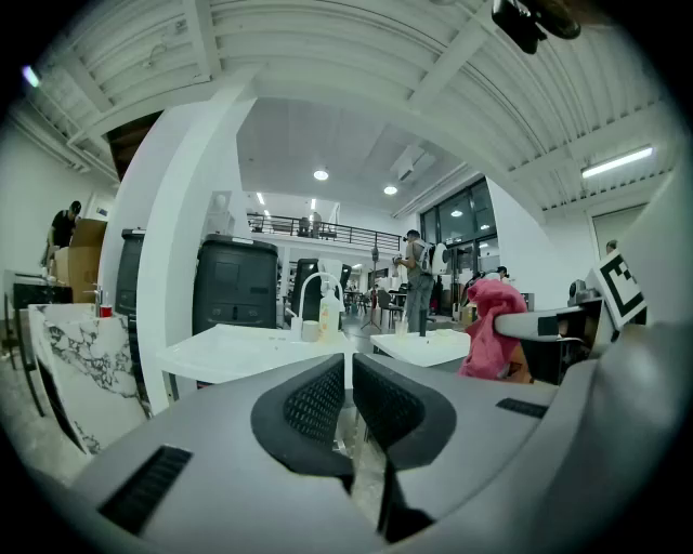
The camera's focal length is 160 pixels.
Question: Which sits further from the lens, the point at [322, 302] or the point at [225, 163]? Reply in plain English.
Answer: The more distant is the point at [225, 163].

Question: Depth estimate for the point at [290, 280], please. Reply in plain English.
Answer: The point at [290, 280] sits about 18.8 feet away.

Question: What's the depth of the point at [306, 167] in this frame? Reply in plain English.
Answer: It's about 16.7 feet away.

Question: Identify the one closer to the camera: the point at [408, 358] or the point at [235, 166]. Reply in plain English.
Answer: The point at [408, 358] is closer.

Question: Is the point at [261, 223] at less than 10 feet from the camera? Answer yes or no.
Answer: no

